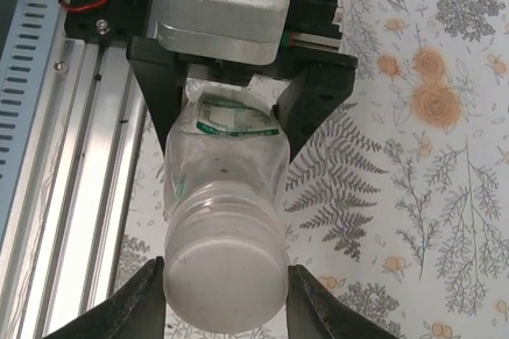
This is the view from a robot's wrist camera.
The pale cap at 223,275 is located twelve millimetres from the end effector's fingertips.
